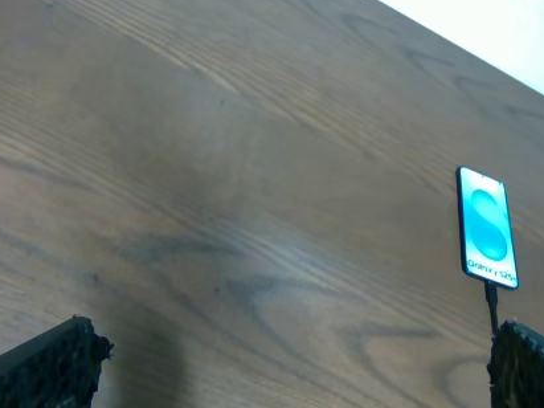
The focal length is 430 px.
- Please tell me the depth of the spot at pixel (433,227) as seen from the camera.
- About 491 mm.
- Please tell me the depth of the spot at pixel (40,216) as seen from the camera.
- About 350 mm.
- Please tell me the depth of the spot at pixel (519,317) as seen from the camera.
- About 469 mm.
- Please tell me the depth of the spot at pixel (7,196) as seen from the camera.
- About 348 mm.
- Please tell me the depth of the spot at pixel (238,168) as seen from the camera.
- About 435 mm.
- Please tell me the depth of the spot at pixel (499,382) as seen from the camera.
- About 90 mm.
